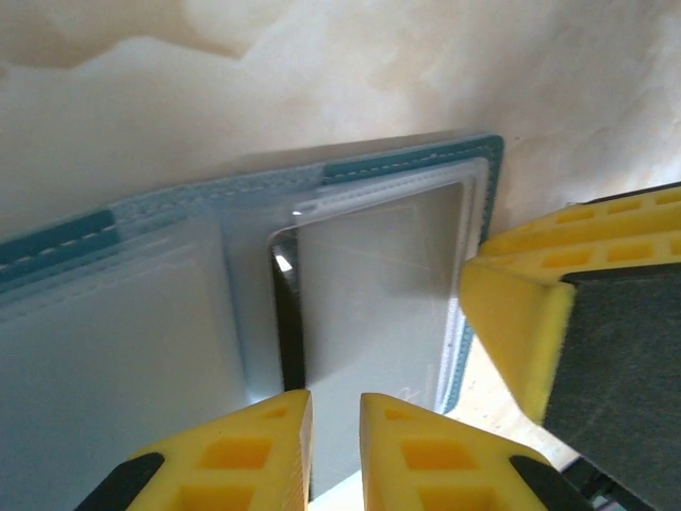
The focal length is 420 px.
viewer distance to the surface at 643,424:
0.080 m
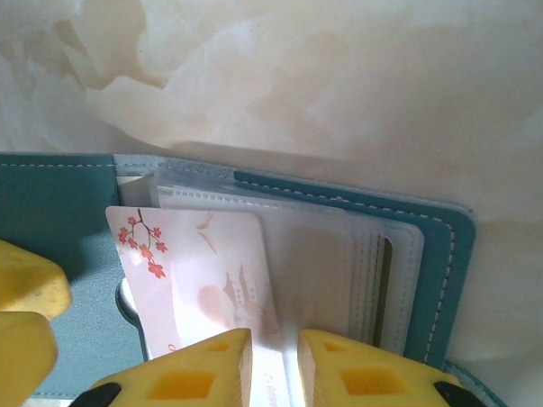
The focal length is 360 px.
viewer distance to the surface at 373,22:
0.068 m
